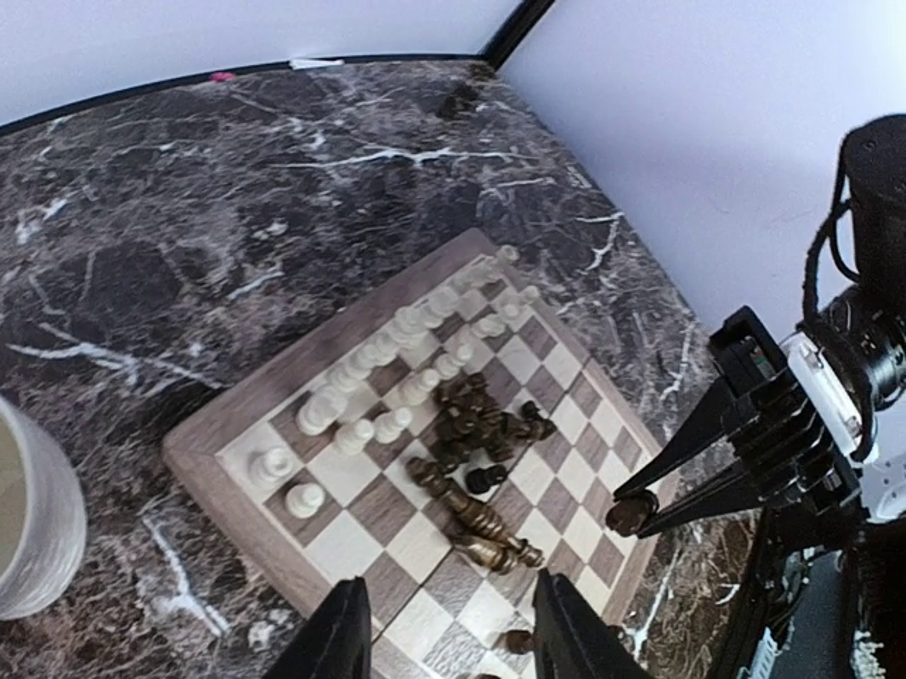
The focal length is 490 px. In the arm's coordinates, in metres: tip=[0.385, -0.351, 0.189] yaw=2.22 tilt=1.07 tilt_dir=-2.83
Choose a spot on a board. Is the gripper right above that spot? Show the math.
Board: pixel (442, 611)
Spot straight below the gripper: (285, 599)
Gap right in the image ≈ 0.084 m
Gap up in the image ≈ -0.002 m
Image right, in the arm's axes = (cos(yaw), sin(yaw)) = (cos(2.22), sin(2.22)) = (-0.605, 0.797)
Image up, in the arm's axes = (-sin(yaw), cos(yaw)) = (-0.797, -0.605)
Move = gap right * image right + gap up * image up = 0.084 * (-0.605, 0.797) + (-0.002) * (-0.797, -0.605) = (-0.049, 0.068) m
Target = tip + move = (0.385, -0.351) + (-0.049, 0.068) = (0.336, -0.283) m
Distance to move = sqrt((-0.049)^2 + 0.068^2) = 0.084 m
Lined up (within 0.02 m)? 0.084 >= 0.02, so no
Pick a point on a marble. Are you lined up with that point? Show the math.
Marble: pixel (187, 227)
Spot straight below the gripper: (285, 599)
Gap right in the image ≈ -0.097 m
Gap up in the image ≈ 0.213 m
Image right, in the arm's axes = (cos(yaw), sin(yaw)) = (cos(2.22), sin(2.22)) = (-0.605, 0.797)
Image up, in the arm's axes = (-sin(yaw), cos(yaw)) = (-0.797, -0.605)
Move = gap right * image right + gap up * image up = -0.097 * (-0.605, 0.797) + 0.213 * (-0.797, -0.605) = (-0.111, -0.206) m
Target = tip + move = (0.385, -0.351) + (-0.111, -0.206) = (0.274, -0.557) m
Distance to move = sqrt((-0.111)^2 + (-0.206)^2) = 0.234 m
Lined up (within 0.02 m)? 0.234 >= 0.02, so no
